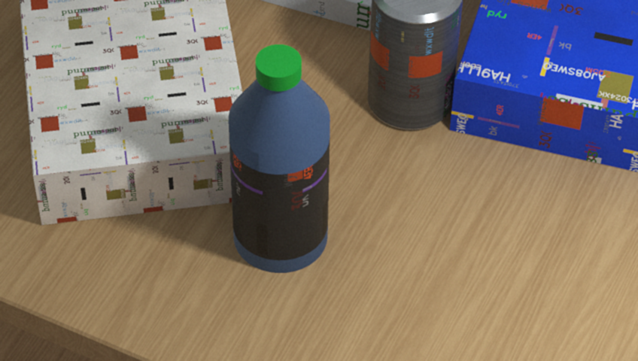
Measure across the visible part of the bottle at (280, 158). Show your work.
True size ~ 6.7 cm
Edge pixels: (230, 158), (329, 158)
Apparent size = 329 - 230 = 99 px
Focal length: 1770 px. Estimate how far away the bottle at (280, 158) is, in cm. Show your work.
Depth = focal length * true size / apparent size = 1770 * 6.7 / 99 = 119.8 cm
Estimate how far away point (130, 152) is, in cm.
125.7
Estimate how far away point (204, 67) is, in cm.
131.1
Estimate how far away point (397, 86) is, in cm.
131.2
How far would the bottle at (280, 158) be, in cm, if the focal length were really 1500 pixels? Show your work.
Depth = focal length * true size / apparent size = 1500 * 6.7 / 99 = 101.5 cm
